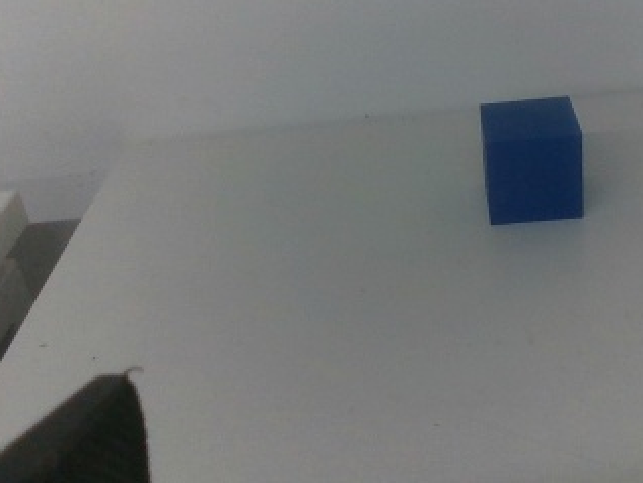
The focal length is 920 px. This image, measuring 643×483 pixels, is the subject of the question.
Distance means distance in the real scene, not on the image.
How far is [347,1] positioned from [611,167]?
0.682ft

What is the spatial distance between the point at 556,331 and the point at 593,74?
0.267m

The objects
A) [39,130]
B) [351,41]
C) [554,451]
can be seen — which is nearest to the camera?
[554,451]

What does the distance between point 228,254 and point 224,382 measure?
113 millimetres

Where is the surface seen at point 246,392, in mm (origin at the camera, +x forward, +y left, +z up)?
(427, 34, -69)

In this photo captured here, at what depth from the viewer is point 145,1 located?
62.3 centimetres

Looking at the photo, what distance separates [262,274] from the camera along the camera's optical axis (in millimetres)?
508

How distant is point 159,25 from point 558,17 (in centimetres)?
27.1

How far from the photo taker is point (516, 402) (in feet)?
1.280

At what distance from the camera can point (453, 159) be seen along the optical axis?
58.7 cm

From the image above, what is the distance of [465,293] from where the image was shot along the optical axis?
46.1 centimetres

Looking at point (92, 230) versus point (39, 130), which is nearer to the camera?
point (92, 230)

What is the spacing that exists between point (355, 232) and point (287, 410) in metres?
0.146

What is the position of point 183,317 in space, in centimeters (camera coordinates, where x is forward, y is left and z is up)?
(48.6, 7.1, -3.9)

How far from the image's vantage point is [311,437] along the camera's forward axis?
396mm

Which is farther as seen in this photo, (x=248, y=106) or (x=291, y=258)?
(x=248, y=106)

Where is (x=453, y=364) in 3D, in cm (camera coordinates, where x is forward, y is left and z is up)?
(41.8, -6.0, -5.6)

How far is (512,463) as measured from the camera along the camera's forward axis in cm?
36.2

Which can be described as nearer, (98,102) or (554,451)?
(554,451)

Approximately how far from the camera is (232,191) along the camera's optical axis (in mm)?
598

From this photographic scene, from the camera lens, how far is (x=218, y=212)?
1.894 feet

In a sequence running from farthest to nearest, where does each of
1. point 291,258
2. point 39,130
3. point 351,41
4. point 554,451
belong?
point 39,130
point 351,41
point 291,258
point 554,451

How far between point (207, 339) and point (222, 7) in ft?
0.847
